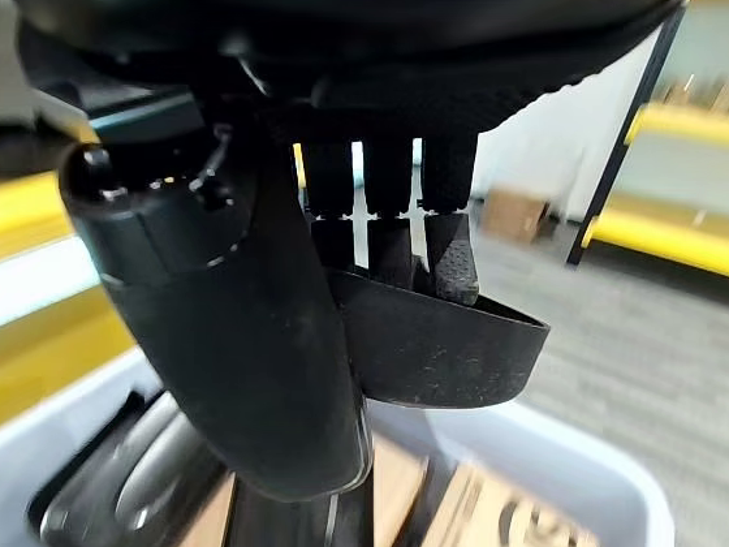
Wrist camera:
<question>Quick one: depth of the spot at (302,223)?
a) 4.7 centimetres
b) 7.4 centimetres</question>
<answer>b) 7.4 centimetres</answer>
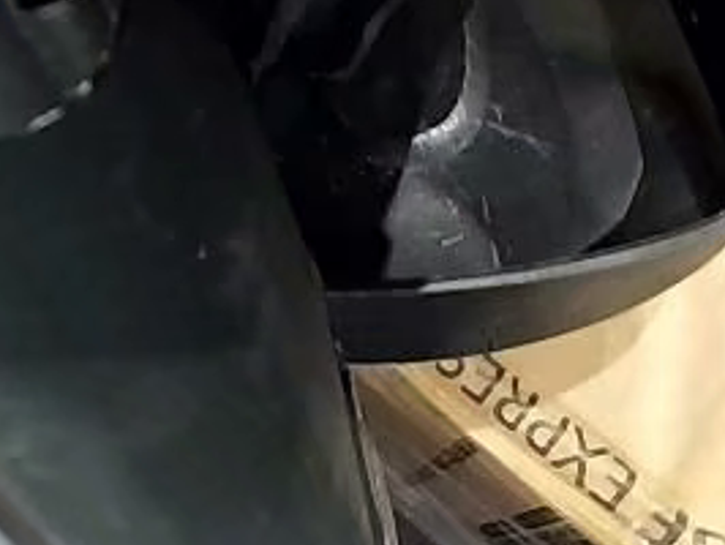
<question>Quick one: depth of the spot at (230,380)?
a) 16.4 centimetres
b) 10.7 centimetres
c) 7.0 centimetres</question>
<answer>c) 7.0 centimetres</answer>
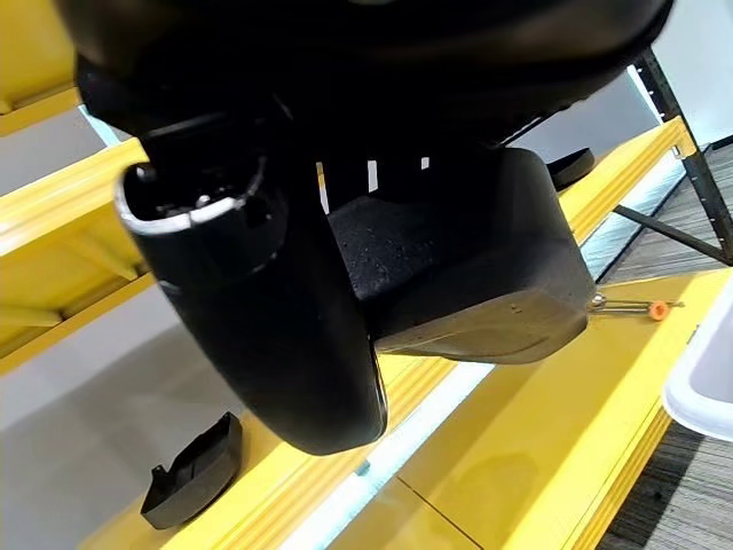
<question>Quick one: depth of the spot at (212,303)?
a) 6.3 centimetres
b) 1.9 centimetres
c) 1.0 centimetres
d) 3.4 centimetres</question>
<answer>a) 6.3 centimetres</answer>
